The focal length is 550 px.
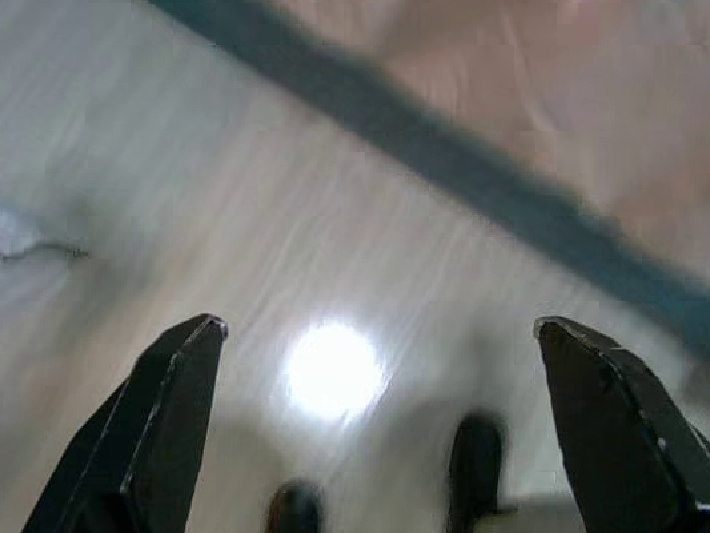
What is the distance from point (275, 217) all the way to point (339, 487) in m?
0.314

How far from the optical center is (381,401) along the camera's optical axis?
2.074 feet

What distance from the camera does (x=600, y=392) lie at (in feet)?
0.283

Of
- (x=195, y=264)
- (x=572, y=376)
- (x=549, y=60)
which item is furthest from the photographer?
(x=195, y=264)

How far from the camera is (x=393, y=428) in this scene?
0.632 meters

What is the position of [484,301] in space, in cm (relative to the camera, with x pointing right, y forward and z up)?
(15.7, 66.3, -4.3)

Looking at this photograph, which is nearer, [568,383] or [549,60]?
[568,383]

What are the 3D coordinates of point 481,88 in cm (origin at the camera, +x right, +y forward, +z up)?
(10.2, 44.3, 14.4)

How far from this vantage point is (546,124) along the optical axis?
441 mm

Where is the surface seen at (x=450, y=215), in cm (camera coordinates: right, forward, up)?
(11.4, 65.0, 6.1)

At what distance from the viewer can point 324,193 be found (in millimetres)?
634

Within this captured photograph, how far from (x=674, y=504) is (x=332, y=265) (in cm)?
57.3

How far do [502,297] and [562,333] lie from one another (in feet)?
1.892

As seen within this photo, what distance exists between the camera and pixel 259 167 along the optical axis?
2.041ft

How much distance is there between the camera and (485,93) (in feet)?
1.462

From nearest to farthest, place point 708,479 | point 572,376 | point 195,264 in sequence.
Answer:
1. point 708,479
2. point 572,376
3. point 195,264

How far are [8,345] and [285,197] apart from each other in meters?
0.323

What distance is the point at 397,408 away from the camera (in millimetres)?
636

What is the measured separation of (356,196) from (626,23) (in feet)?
1.162

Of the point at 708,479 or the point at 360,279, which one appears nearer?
the point at 708,479

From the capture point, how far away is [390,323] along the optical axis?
2.114 ft

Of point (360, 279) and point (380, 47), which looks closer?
point (380, 47)

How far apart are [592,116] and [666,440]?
14.78 inches
